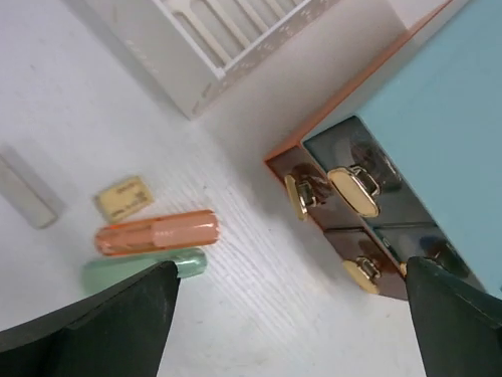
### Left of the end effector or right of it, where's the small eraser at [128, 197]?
Looks like left.

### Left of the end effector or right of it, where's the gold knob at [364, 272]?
Looks like right.

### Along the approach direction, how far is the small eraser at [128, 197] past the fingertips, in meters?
It's 0.11 meters.

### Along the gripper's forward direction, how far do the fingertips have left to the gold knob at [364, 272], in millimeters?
89 millimeters forward.

